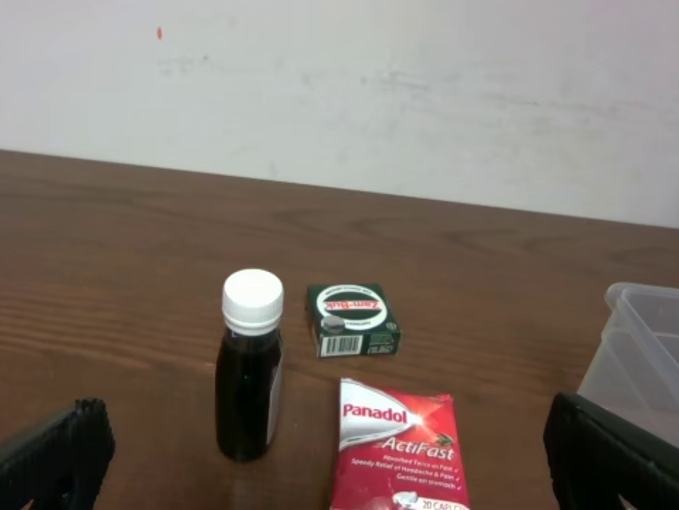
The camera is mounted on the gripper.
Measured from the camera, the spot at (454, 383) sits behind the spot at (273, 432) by 0.06 m.
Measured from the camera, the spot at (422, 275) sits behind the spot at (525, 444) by 0.16 m.
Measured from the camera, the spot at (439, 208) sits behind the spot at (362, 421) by 0.34 m.
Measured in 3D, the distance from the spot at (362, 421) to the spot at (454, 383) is 0.11 m.
